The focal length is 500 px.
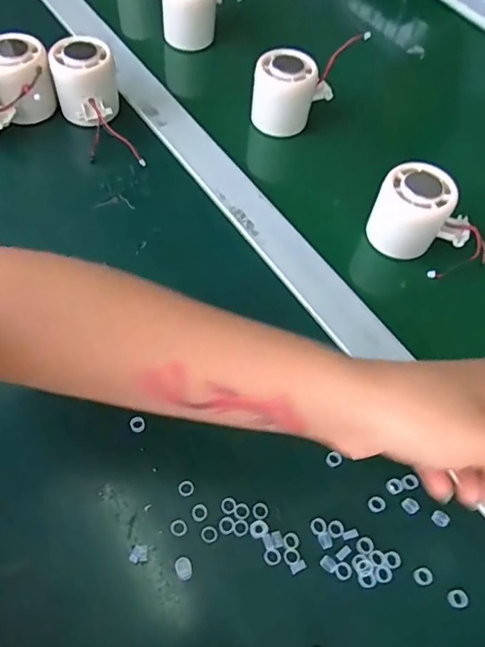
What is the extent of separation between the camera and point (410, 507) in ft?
1.02

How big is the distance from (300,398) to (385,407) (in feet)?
0.12

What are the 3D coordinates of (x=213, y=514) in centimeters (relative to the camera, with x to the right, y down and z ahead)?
(-1.8, 11.8, 29.9)

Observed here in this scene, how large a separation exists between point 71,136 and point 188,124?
113 mm

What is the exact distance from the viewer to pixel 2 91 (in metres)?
0.44

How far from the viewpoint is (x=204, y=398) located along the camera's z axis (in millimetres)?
239

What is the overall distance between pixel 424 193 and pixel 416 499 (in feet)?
0.75

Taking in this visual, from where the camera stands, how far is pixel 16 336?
0.24m

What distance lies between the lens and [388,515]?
0.31m

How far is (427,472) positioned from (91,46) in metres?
0.43

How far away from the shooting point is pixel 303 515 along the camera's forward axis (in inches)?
11.97

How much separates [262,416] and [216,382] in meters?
0.03

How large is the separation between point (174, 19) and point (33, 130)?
19.5 centimetres

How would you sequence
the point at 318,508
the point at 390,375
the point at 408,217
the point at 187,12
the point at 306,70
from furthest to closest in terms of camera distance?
the point at 187,12 > the point at 306,70 > the point at 408,217 > the point at 318,508 > the point at 390,375

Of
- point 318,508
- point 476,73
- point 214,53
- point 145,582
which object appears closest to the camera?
point 145,582

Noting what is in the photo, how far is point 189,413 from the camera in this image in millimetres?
253

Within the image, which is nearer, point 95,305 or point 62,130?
point 95,305

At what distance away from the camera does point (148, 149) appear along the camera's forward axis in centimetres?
46.4

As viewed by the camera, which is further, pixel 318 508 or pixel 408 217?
pixel 408 217

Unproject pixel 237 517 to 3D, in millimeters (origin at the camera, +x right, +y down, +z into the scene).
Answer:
(-3, 120, 300)

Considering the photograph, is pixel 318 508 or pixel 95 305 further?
pixel 318 508

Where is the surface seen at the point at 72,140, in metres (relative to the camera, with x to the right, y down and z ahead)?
(-0.164, -0.174, 0.492)

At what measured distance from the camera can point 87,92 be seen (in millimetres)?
455
